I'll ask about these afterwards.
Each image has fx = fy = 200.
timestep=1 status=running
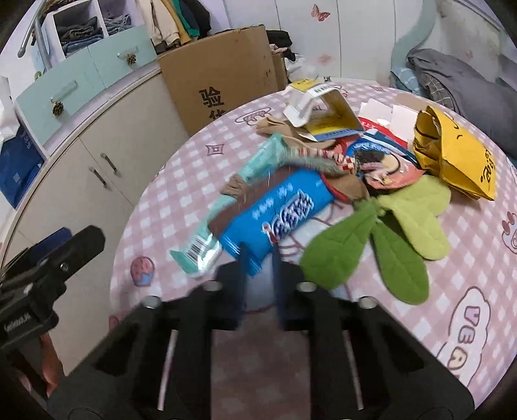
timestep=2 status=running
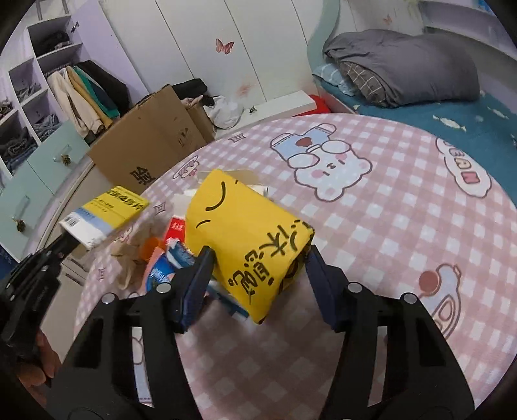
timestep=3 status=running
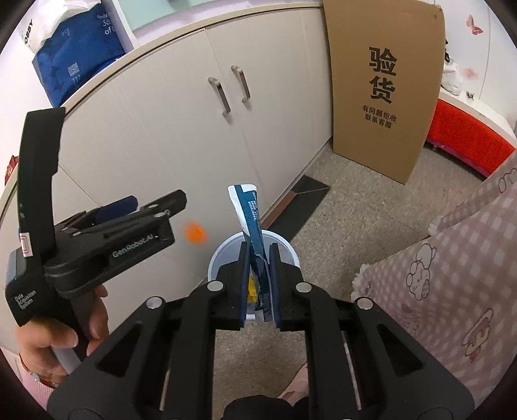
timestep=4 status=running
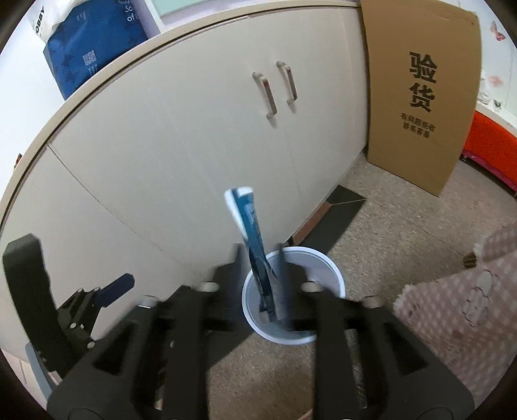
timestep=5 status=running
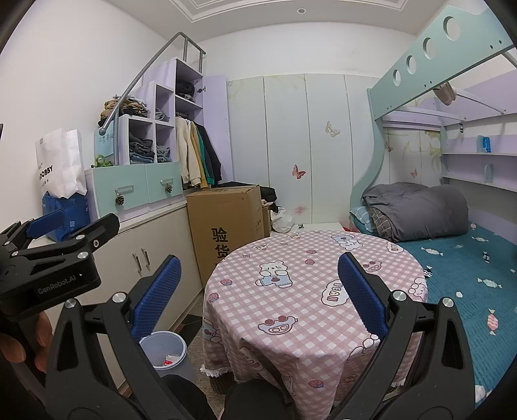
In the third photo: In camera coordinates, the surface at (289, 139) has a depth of 693 mm.
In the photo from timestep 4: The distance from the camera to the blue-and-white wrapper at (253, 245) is 115 mm.
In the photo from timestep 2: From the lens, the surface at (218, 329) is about 118 mm away.
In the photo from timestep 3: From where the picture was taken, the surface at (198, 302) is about 67 mm away.
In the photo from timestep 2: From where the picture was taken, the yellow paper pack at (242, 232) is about 107 mm away.
